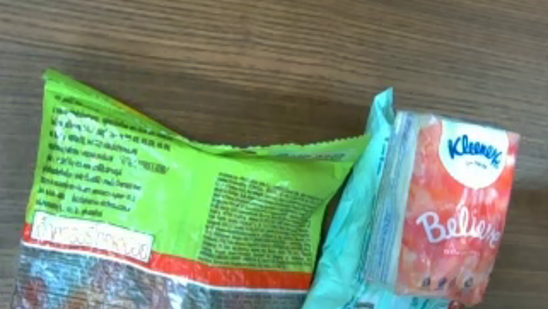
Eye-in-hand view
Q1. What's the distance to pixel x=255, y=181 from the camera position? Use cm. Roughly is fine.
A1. Around 24 cm.

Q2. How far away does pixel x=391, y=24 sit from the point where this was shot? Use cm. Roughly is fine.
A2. Around 28 cm.

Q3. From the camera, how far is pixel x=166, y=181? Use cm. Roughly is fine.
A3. Around 23 cm.

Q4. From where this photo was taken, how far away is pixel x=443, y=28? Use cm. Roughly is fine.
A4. Around 29 cm.

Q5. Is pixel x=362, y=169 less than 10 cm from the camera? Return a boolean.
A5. False

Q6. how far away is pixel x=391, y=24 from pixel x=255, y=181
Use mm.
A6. Around 113 mm.

